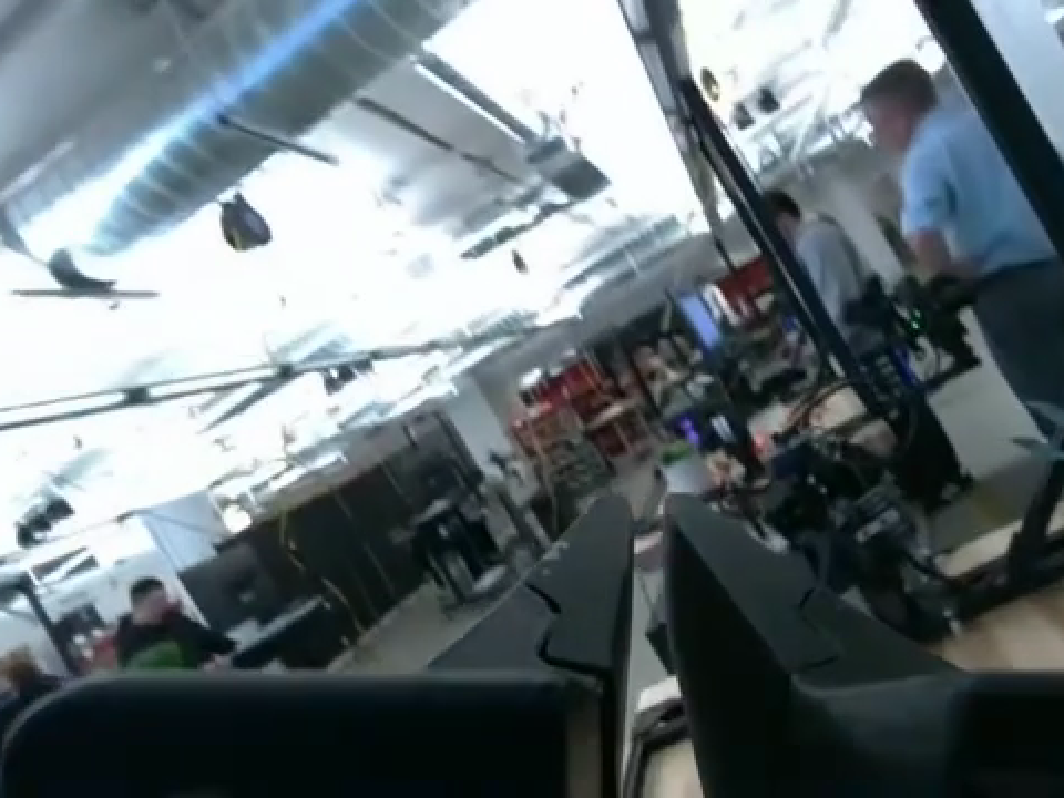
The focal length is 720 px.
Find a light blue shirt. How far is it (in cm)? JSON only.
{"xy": [965, 198], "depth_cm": 201.2}
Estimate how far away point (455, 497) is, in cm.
533.9
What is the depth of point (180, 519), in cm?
468.3
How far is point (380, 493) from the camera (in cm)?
521.9
